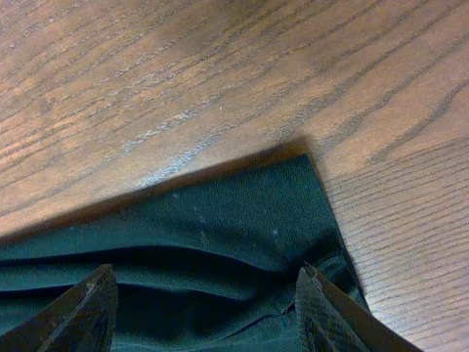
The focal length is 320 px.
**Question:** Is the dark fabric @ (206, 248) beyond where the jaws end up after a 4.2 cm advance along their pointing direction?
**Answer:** Yes.

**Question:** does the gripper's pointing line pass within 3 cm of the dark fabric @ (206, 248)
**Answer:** No.

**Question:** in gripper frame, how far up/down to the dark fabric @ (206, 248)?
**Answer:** Down: 5.3 cm.

